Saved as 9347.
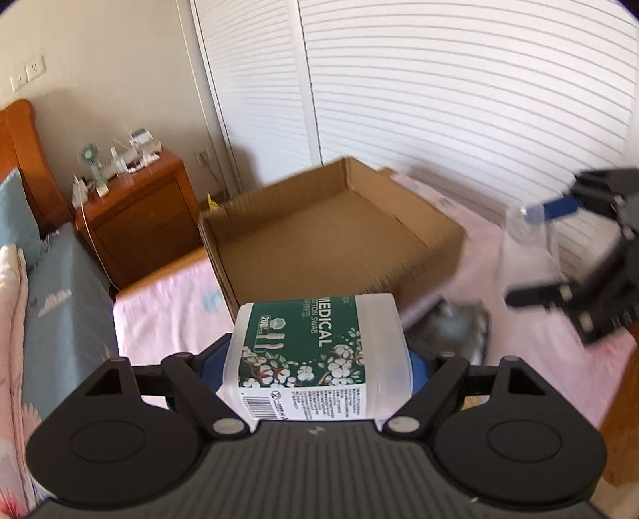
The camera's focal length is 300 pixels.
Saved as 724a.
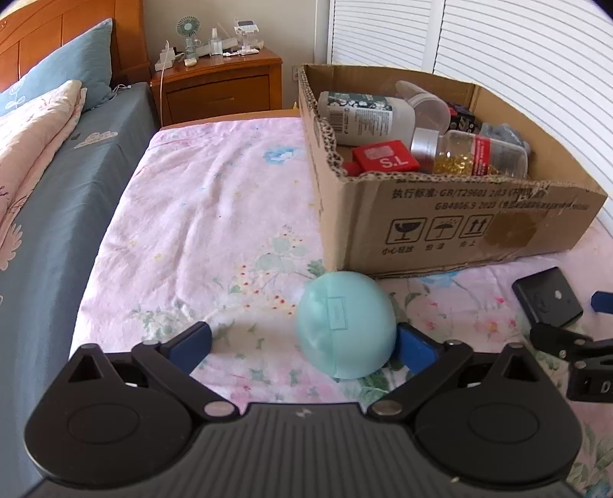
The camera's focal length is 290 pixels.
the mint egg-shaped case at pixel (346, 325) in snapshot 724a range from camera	0.13 m
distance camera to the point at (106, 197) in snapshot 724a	0.44 m
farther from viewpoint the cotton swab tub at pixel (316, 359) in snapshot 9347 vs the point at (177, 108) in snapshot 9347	the point at (177, 108) in snapshot 9347
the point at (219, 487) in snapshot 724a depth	0.04 m
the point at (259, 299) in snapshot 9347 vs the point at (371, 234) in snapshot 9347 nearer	the point at (259, 299) in snapshot 9347
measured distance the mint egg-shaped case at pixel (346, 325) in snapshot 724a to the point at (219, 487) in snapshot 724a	0.10 m
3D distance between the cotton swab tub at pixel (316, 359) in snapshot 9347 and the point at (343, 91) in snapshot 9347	0.70 m
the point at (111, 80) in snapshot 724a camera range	0.75 m
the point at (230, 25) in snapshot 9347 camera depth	0.79 m
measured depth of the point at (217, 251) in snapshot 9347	0.40 m
